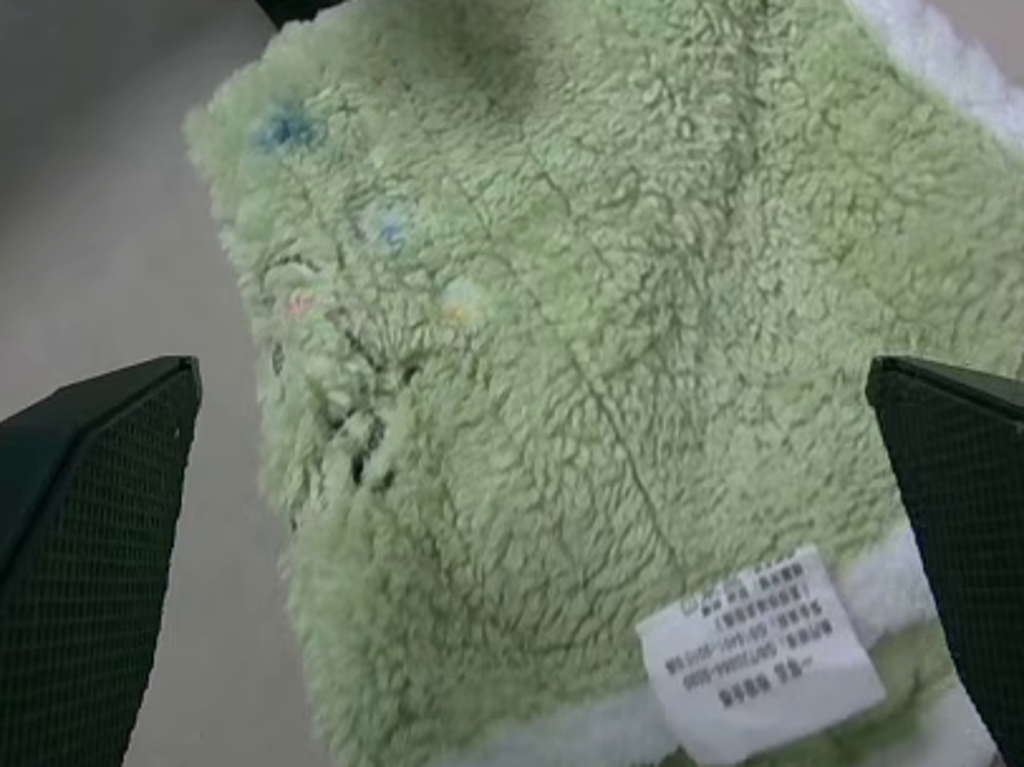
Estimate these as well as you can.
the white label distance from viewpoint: 4 inches
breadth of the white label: 1 inch
